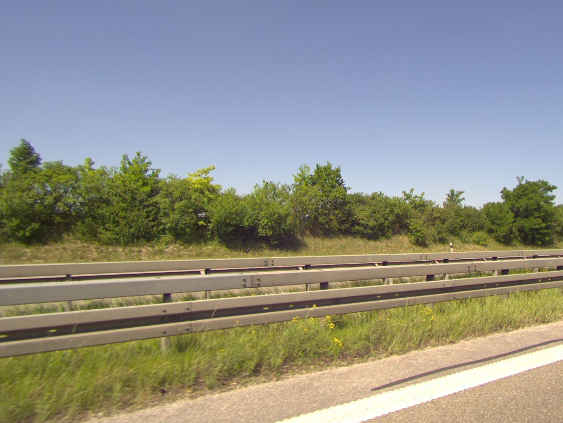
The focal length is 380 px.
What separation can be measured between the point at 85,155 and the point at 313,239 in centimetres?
2012

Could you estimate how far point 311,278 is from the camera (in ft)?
16.0

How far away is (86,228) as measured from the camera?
2847 centimetres

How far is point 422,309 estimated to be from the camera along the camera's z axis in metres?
5.05

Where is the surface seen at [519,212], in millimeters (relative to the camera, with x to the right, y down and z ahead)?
(32850, 112, 50549)

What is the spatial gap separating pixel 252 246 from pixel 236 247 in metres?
1.44

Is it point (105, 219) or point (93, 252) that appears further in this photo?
point (105, 219)

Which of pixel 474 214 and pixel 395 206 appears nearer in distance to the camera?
pixel 395 206

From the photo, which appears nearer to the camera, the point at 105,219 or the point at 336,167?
the point at 105,219

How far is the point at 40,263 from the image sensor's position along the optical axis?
18.0 ft

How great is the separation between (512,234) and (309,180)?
103ft

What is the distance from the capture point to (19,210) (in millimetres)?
26257

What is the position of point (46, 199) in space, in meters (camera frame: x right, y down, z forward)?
(-15.78, -0.76, 27.38)

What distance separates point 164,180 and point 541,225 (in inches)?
1931

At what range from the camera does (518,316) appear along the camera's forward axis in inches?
220

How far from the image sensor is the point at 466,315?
5.40 metres

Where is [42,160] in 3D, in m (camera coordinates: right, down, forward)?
(-16.86, -3.46, 28.93)

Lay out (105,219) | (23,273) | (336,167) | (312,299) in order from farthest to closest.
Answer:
(336,167) → (105,219) → (23,273) → (312,299)

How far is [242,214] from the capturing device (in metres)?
32.1

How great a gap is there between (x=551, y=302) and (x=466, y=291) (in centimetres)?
187

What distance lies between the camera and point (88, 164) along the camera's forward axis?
103 feet

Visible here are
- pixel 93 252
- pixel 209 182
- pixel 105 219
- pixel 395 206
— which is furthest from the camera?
pixel 395 206

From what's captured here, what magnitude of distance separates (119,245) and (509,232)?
157 ft
